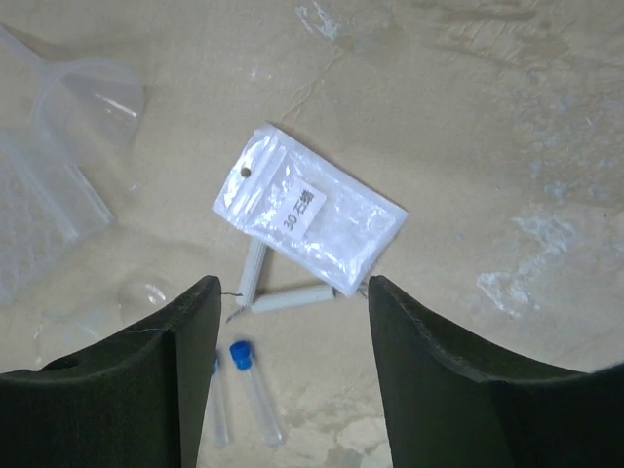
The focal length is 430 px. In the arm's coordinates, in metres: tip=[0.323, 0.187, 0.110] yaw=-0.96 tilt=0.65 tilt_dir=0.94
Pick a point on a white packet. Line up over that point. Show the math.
White packet: at (289, 200)
Where the gripper would land: (336, 221)
Offset right in the image ≈ -0.026 m
Offset up in the image ≈ 0.011 m
Image right, in the arm's axes = (cos(yaw), sin(yaw)) = (cos(-0.96), sin(-0.96)) = (0.574, -0.819)
Image up, in the arm's axes = (-sin(yaw), cos(yaw)) = (0.819, 0.574)
Move = offset right × image right + offset up × image up = -0.026 × (0.574, -0.819) + 0.011 × (0.819, 0.574) = (-0.006, 0.028) m
New position = tip + move = (0.323, 0.187) + (-0.006, 0.028) = (0.317, 0.215) m
Length of the move = √((-0.006)² + 0.028²) = 0.029 m
Lined up before the move (within 0.02 m)? 0.029 ≥ 0.02, so no
